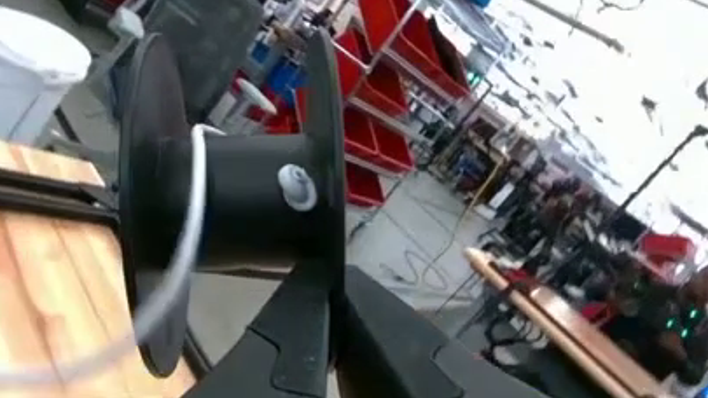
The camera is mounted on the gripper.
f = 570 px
In camera coordinates, the point at x=388, y=233 has a depth of 498 cm.
The Euclidean distance from the point at x=464, y=88 to the point at x=388, y=180 measures 84 cm.
Of the point at x=569, y=86 and the point at x=464, y=88, the camera is closer to the point at x=464, y=88.
Of the point at x=388, y=180 and the point at x=210, y=0, the camera is closer to the point at x=210, y=0.
The camera is separated from the point at x=381, y=259 by 431 cm.
The distance between the camera and the point at x=583, y=89 comes out to 465 cm.
